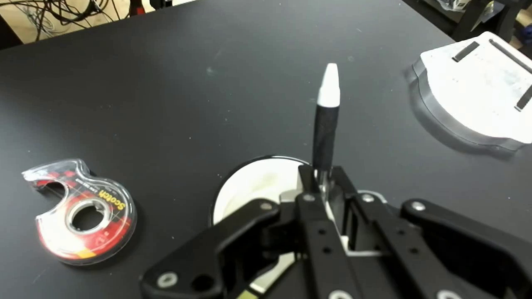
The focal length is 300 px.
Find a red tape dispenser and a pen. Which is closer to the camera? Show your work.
Red tape dispenser: at (82, 247), depth ≈ 21.6 cm
Pen: at (326, 148), depth ≈ 15.3 cm
Comparison: 15.3 < 21.6
Closer: pen
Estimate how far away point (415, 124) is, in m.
0.40
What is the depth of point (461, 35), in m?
1.20
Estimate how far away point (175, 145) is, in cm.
29.7
